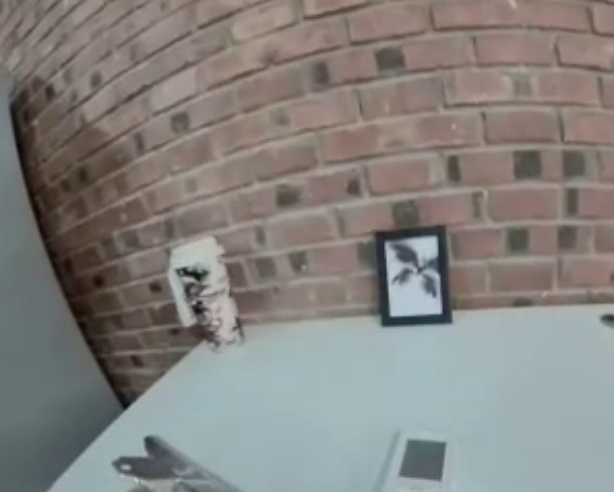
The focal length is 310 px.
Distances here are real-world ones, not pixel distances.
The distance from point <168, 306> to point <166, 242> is 14.4 cm.
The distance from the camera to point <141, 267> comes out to 66.1 cm.
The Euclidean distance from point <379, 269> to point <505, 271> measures 20.4 cm.
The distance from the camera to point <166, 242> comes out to 62.5 cm.
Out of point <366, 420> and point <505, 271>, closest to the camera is point <366, 420>.
